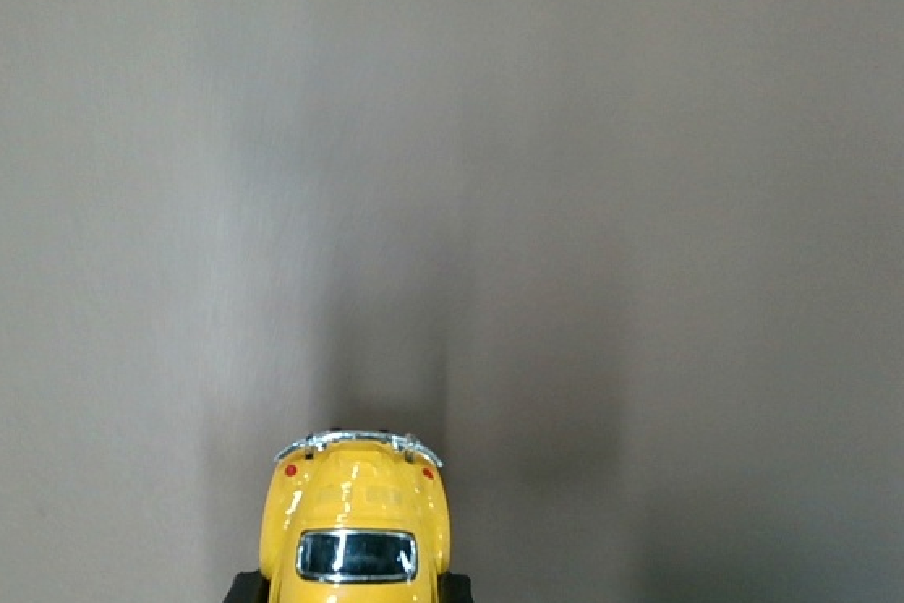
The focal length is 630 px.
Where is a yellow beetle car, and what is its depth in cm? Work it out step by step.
Location: (355, 538)
Opposite edges: (269, 591), (436, 592)
Apparent span = √((436 - 269)² + (592 - 591)²) = 167 px
Actual span ≈ 3.9 cm
Distance from the camera = focal length · actual span / apparent span = 630 · 3.9 / 167 = 14.7 cm
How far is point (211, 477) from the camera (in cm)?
20.4
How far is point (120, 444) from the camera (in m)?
0.202
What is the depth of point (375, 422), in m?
0.203
